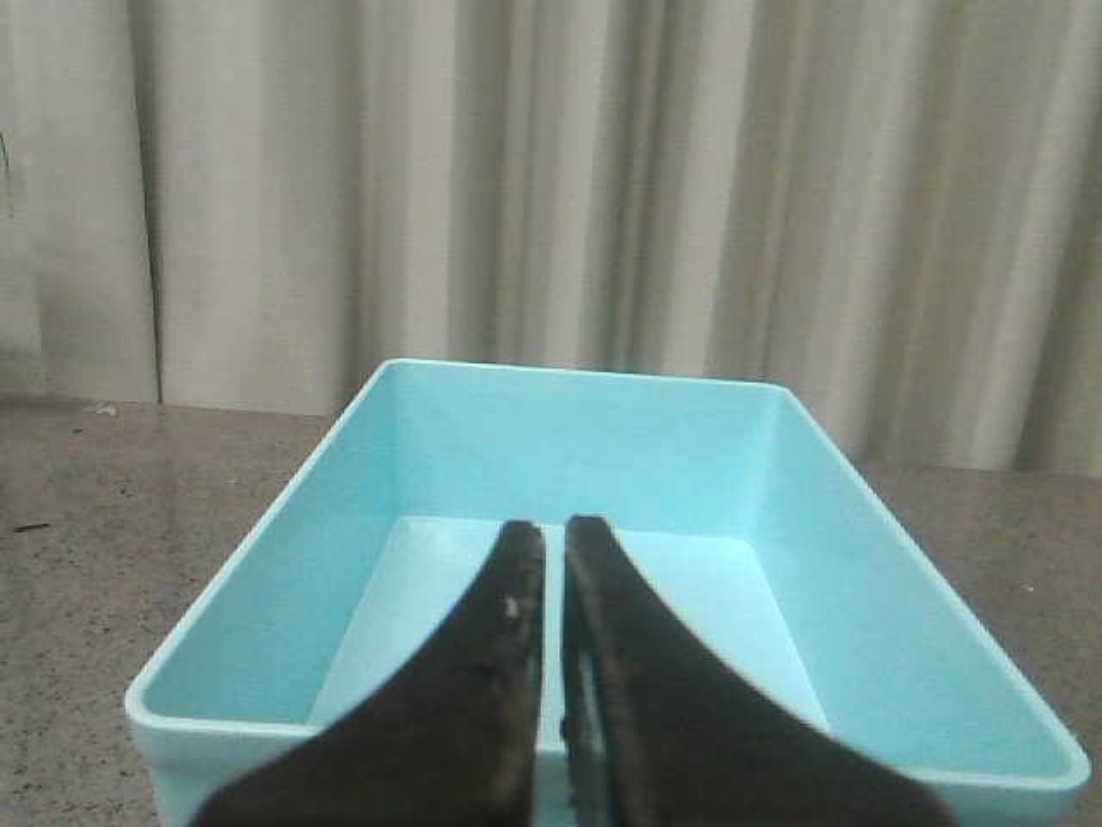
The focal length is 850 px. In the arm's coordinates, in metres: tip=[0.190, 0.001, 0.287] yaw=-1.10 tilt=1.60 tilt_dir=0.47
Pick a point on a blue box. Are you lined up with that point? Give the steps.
Blue box: pixel (433, 448)
Spot straight below the gripper: below the image
Gap right in the image ≈ -0.047 m
Gap up in the image ≈ 0.368 m
Image right, in the arm's axes = (cos(yaw), sin(yaw)) = (cos(-1.10), sin(-1.10)) = (0.454, -0.891)
Image up, in the arm's axes = (-sin(yaw), cos(yaw)) = (0.891, 0.454)
Move = gap right × image right + gap up × image up = -0.047 × (0.454, -0.891) + 0.368 × (0.891, 0.454) = (0.307, 0.209) m
Target = tip + move = (0.190, 0.001) + (0.307, 0.209) = (0.497, 0.210) m
Length of the move = √(0.307² + 0.209²) = 0.371 m
Lined up (within 0.02 m)? 0.371 ≥ 0.02, so no
